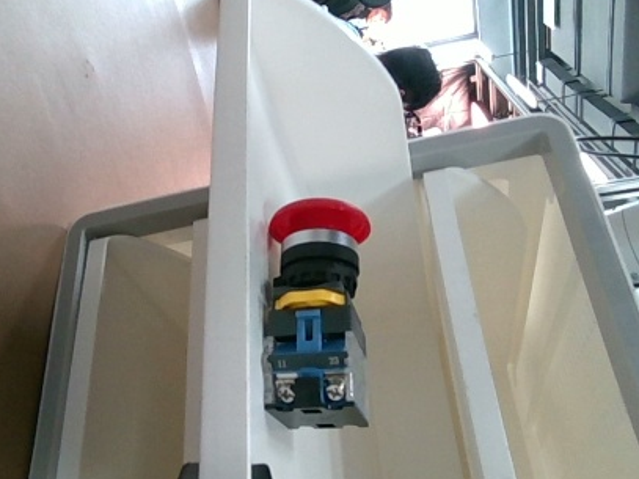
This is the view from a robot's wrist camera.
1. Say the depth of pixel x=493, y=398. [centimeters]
26.7 cm
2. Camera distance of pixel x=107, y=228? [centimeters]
35.5 cm
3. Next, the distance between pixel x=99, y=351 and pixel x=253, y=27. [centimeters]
19.0 cm
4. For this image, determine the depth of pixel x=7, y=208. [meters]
0.302 m
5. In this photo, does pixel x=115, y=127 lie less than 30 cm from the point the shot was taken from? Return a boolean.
false
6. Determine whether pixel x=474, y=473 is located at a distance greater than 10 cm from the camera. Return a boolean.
true
